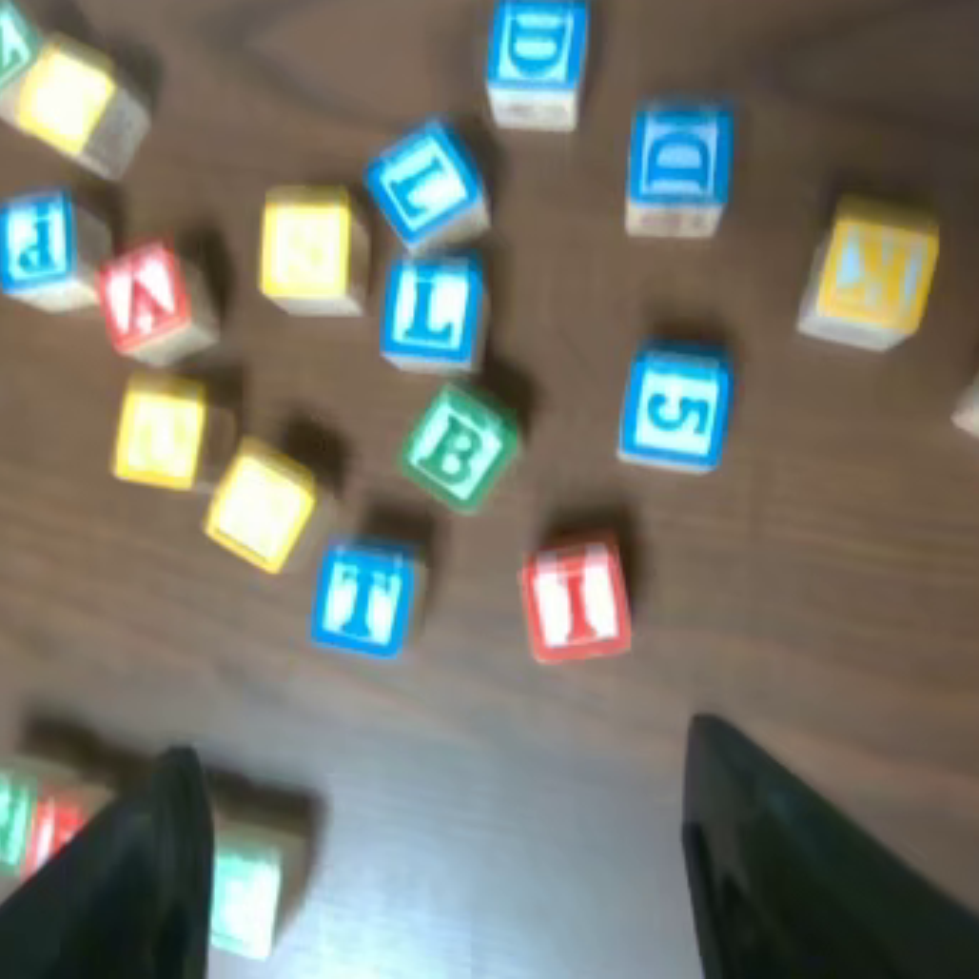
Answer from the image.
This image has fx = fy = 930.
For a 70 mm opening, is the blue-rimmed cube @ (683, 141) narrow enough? yes
